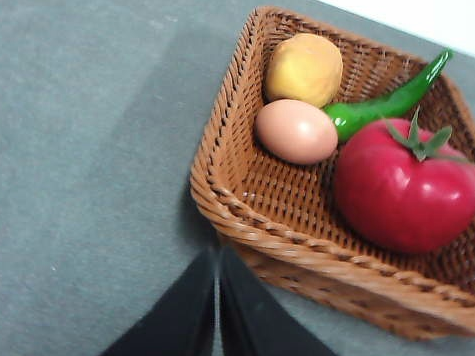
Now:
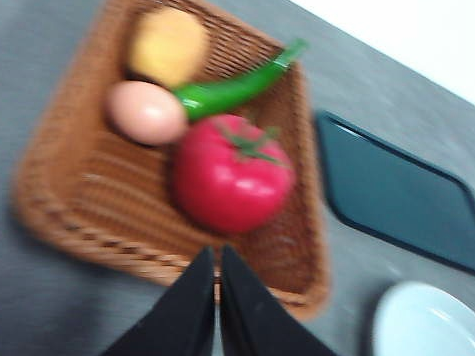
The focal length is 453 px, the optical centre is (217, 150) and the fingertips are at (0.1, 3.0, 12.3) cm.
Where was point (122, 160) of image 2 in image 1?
[275, 180]
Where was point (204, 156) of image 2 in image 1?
[373, 159]
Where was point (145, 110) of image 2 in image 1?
[297, 124]
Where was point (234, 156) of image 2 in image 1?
[408, 158]
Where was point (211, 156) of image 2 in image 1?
[381, 158]
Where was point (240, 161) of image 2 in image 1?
[416, 162]
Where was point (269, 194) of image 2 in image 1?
[460, 197]
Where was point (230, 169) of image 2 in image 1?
[407, 171]
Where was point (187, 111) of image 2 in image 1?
[336, 129]
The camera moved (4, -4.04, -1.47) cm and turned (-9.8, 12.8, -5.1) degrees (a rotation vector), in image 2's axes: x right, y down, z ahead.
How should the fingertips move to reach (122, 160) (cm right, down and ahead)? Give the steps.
In image 1: (275, 180)
Lens distortion: small
With the camera's turn undone = (275, 180) rotated by (9.8, -12.8, 5.1) degrees = (174, 103)
Disparity in y = 103 - 160 = -57 px
Pixels from centre = 103 - 150 = -47 px
Depth = (focal length × move down - pixels from centre × move ahead) / disparity = (453 × (-4.04) - (-47) × (-1.47)) / (-57) = (-1830.12 - 69.09) / (-57) = -1899.21 / (-57) = 33.3 cm
Right of the camera = (x - centre x) × depth / focal length = (122 - 217) × 33.3 / 453 = -7.0 cm
Down from the camera = (y - centre y) × depth / focal length = (160 - 150) × 33.3 / 453 = 0.7 cm
From the fingertips = (right, down, depth) - fingertips = (-7.0, 0.7, 33.3) - (0.1, 3.0, 12.3) = (-7.1, -2.3, 21.0) cm
Would closing now pinch that exact spot? no
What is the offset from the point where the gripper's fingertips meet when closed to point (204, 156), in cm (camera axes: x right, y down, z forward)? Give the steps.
In image 1: (373, 159)
Lens distortion: small
With the camera's turn undone = (373, 159) rotated by (9.8, -12.8, 5.1) degrees = (269, 91)
Disparity in x = 269 - 204 = 65 px
Pixels from centre = 269 - 217 = 52 px
Depth = (focal length × move right - pixels from centre × move ahead) / disparity = (453 × 4 - 52 × (-1.47)) / 65 = (1812 - (-76.44)) / 65 = 1888.44 / 65 = 29.1 cm
Right of the camera = (x - centre x) × depth / focal length = (204 - 217) × 29.1 / 453 = -0.8 cm
Down from the camera = (y - centre y) × depth / focal length = (156 - 150) × 29.1 / 453 = 0.4 cm
From the fingertips = (right, down, depth) - fingertips = (-0.8, 0.4, 29.1) - (0.1, 3.0, 12.3) = (-0.9, -2.6, 16.8) cm
Would closing now pinch that exact spot? no
